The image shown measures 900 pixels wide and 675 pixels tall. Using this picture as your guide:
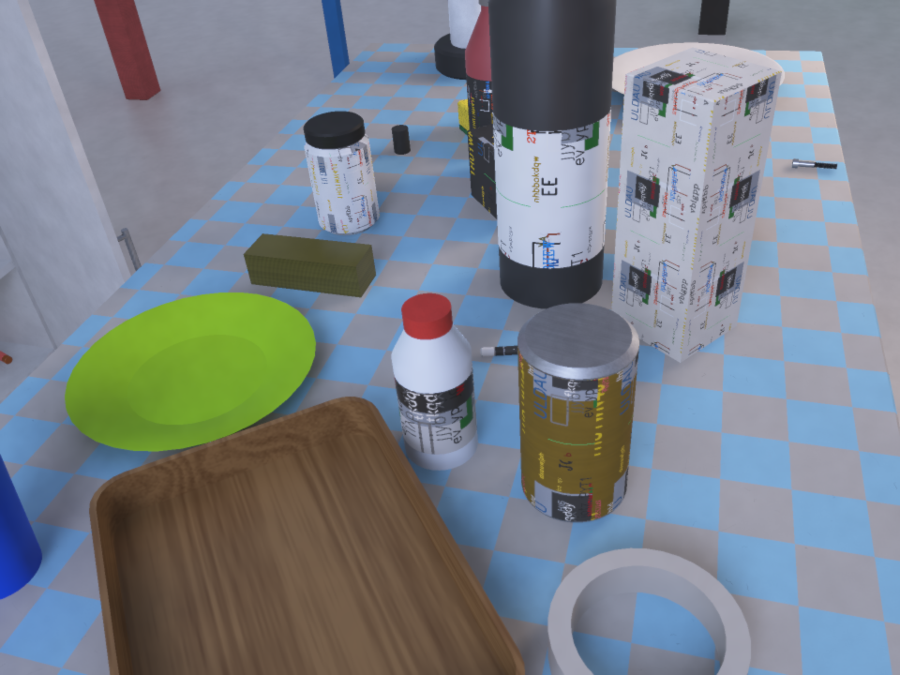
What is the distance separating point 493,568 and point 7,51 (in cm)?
105.5

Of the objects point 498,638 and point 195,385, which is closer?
point 498,638

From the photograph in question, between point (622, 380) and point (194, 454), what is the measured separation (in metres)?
0.27

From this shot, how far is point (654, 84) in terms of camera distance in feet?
1.68

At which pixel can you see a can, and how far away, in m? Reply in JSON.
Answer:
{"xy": [576, 410], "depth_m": 0.434}

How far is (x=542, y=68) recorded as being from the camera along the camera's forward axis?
54.9 centimetres

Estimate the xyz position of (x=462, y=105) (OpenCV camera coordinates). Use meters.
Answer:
(0.015, -0.267, 0.938)

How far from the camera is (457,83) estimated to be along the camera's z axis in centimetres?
108.5

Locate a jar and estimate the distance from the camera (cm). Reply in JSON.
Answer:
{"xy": [341, 172], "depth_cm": 74.3}

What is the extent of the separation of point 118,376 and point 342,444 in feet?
0.66

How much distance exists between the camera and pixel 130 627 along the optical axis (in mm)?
456

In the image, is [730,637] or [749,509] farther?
[749,509]

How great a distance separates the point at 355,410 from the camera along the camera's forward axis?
0.55 meters

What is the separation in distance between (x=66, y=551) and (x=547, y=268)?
0.39 metres

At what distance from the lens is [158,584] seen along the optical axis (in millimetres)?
478

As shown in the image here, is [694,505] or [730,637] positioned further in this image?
[694,505]

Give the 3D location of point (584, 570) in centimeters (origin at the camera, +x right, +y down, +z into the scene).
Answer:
(7.3, 12.6, 43.9)

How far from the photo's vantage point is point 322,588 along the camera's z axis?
46.7 cm

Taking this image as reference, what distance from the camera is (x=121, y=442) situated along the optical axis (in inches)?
21.90
